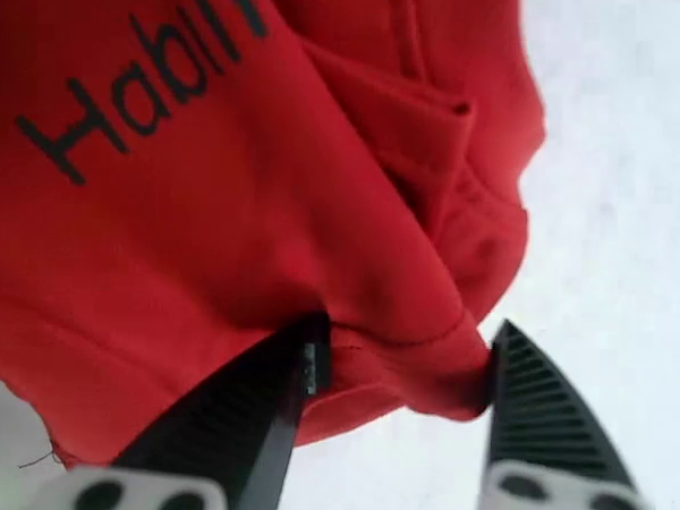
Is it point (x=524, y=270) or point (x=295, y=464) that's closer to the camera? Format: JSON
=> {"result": "point (x=524, y=270)"}
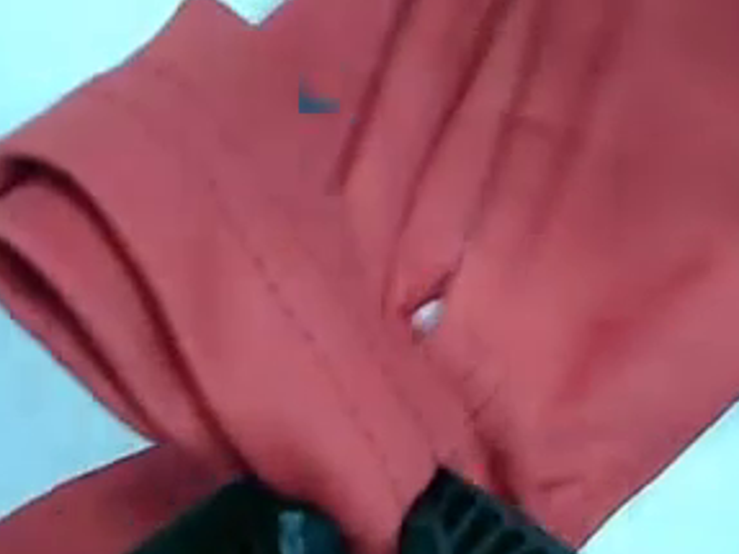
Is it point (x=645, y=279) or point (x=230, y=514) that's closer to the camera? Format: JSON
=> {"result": "point (x=230, y=514)"}
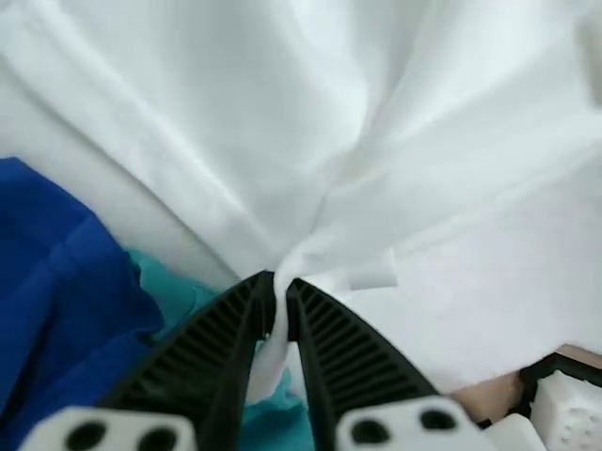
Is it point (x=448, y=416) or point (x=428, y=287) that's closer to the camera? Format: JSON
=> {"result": "point (x=448, y=416)"}
